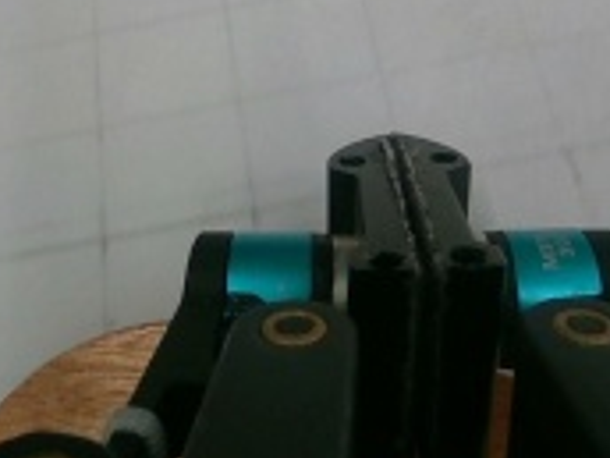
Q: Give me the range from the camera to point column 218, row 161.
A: Approx. 12.0 centimetres.
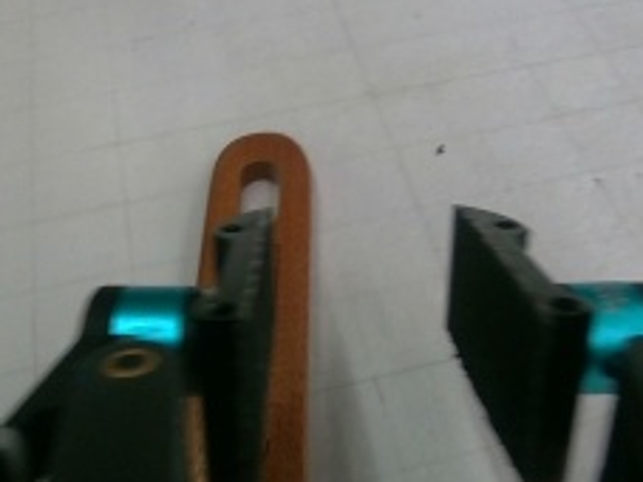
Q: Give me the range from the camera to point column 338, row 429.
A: Approx. 12.5 centimetres.
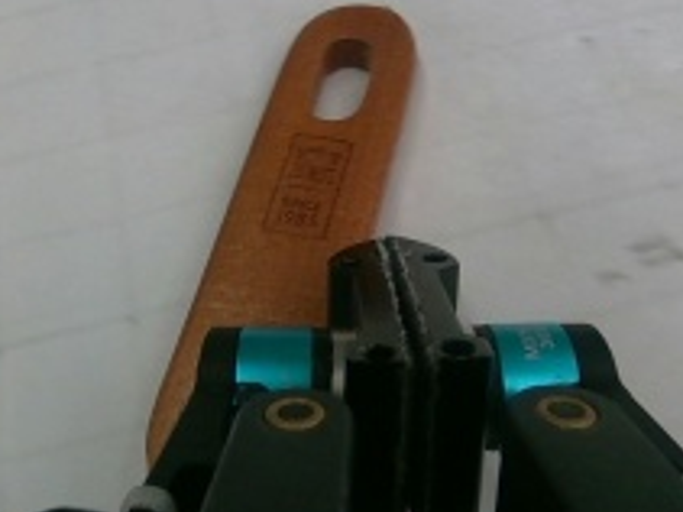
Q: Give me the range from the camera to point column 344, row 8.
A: Approx. 14.3 centimetres.
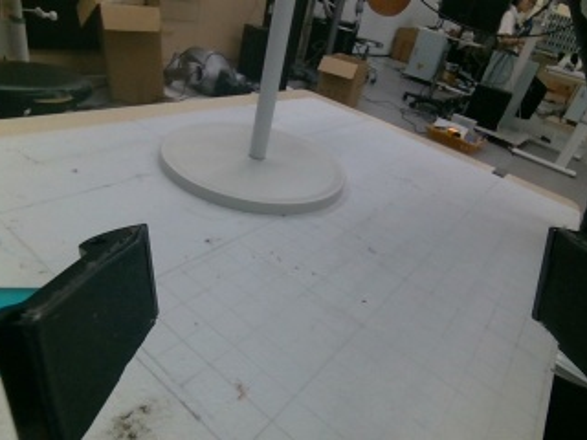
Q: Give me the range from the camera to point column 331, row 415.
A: Approx. 21.6 centimetres.
